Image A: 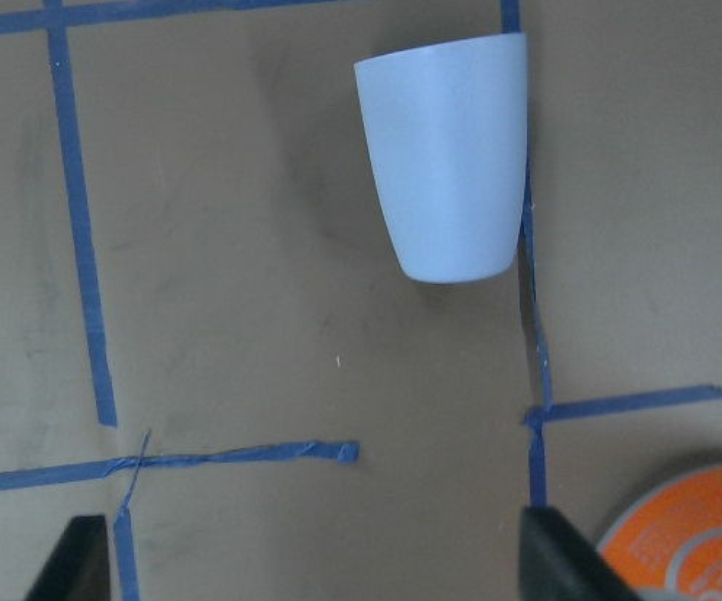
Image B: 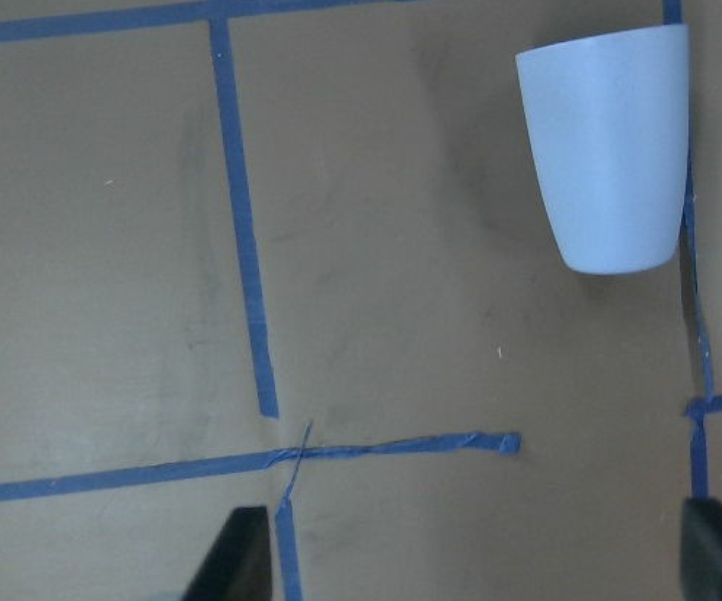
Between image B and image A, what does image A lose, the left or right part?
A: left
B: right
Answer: A
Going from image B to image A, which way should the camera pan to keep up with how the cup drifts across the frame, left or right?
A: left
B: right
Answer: A
